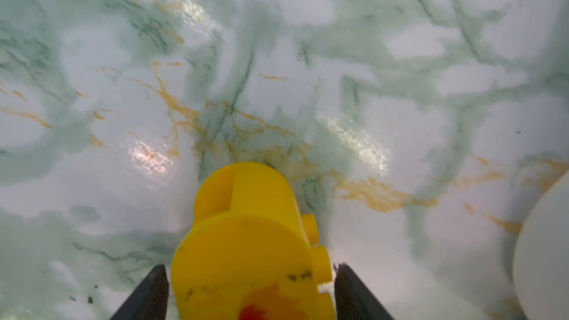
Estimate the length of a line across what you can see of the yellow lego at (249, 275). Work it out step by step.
Real size ≈ 4.4 cm
Endpoints: (171, 282), (331, 268)
Size in the image = √((331 − 171)² + (282 − 268)²) = 161 px
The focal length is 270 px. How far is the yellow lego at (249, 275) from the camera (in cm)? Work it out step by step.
Depth = focal length × real size ÷ size in the image = 270 × 4.4 ÷ 161 = 7.4 cm
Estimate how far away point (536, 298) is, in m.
0.092
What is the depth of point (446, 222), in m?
0.106
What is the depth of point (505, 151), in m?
0.099
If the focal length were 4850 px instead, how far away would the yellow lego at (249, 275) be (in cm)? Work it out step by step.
Depth = focal length × real size ÷ size in the image = 4850 × 4.4 ÷ 161 = 132.5 cm
